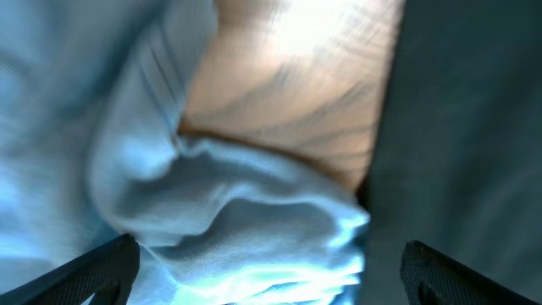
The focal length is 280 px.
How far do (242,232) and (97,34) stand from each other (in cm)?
8.9

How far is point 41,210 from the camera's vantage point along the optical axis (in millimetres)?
111

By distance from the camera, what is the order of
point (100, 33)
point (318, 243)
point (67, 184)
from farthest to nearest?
point (318, 243)
point (67, 184)
point (100, 33)

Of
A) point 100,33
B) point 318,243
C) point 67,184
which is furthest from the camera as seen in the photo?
point 318,243

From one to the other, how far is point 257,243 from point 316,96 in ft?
0.222

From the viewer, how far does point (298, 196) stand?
11.8cm

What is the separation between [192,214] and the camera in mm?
111

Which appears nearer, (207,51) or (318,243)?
(207,51)

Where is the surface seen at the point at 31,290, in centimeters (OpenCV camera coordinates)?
(-5.1, 2.9, 5.8)

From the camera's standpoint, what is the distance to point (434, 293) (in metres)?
0.079

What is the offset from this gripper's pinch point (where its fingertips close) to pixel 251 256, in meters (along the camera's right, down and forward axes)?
(-0.008, 0.012, 0.026)

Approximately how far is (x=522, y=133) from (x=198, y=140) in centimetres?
13.5

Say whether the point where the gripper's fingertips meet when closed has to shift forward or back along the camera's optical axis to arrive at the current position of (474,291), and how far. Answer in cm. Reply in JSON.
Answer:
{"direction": "back", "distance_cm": 3.2}

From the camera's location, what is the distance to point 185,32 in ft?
0.283

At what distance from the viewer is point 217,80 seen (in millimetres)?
96

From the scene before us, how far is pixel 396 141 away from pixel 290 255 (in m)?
0.069

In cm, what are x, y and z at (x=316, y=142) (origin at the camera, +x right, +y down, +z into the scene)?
(1.8, -0.4, 11.3)

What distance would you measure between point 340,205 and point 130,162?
0.087 m

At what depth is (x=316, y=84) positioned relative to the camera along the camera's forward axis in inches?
3.96

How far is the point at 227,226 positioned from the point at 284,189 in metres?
0.029

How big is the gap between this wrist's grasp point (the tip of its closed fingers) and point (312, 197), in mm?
34

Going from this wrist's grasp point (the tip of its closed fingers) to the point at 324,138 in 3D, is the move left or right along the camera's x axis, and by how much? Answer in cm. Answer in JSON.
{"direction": "right", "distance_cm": 2.2}

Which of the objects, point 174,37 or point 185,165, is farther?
point 185,165

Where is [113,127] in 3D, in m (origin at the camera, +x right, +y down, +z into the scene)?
(-0.054, -0.009, 0.094)

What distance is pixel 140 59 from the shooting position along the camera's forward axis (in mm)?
87

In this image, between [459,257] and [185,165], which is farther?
[459,257]

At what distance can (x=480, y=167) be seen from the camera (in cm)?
12.0
